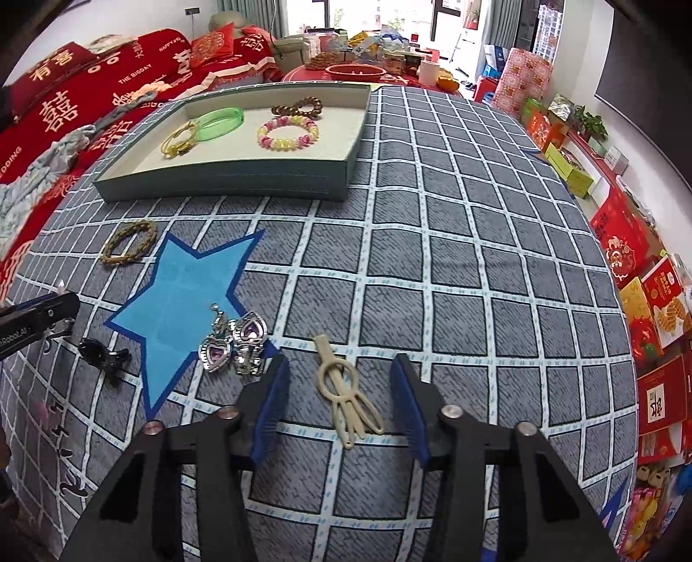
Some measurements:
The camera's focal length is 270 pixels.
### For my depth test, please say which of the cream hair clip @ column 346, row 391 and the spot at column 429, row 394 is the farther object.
The cream hair clip @ column 346, row 391

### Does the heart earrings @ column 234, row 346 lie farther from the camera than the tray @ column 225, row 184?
No

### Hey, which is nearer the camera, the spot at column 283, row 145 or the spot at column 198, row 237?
The spot at column 198, row 237

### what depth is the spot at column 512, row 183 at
8.3 inches

